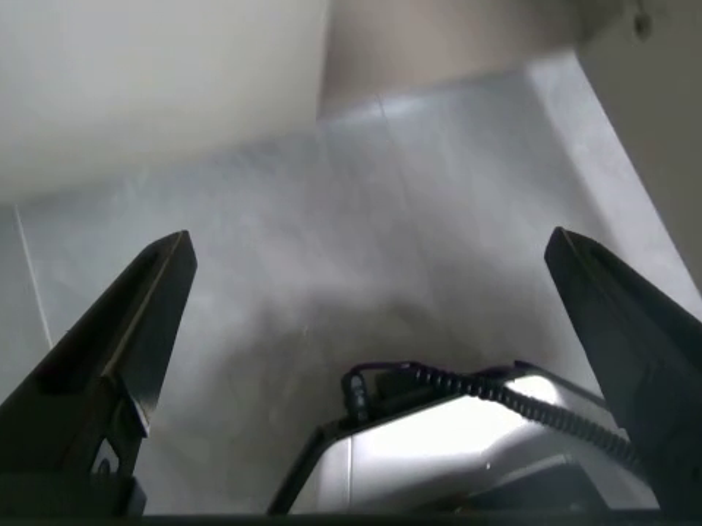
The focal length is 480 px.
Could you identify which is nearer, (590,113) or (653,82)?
(653,82)

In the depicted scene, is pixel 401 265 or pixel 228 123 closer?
pixel 228 123

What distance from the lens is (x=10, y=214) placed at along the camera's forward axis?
61.6cm

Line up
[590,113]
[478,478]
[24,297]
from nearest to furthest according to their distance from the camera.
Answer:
1. [478,478]
2. [24,297]
3. [590,113]

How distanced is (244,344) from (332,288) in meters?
0.145

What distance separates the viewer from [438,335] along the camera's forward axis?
0.700m

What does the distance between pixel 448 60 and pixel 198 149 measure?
13.20 inches

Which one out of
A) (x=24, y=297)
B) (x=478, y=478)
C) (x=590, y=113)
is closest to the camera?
(x=478, y=478)

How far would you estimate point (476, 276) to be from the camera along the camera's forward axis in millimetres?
713

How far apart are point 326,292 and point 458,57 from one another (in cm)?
35.7

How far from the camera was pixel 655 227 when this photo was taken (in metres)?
0.753

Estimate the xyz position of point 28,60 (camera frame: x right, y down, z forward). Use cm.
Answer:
(-22.0, -13.8, 31.9)

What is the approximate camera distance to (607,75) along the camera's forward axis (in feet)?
2.047

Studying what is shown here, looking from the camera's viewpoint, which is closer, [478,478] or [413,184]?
[478,478]

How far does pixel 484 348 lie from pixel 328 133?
0.392m

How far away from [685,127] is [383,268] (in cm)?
39.9

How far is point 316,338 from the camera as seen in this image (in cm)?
67.2

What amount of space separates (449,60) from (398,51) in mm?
68

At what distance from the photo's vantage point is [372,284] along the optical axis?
0.690 m

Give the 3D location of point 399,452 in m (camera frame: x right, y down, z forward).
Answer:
(0.045, 0.174, 0.435)

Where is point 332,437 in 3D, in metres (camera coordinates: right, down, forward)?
(-0.017, 0.158, 0.430)

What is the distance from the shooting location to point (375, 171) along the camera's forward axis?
2.320ft

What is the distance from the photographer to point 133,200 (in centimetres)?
64.7
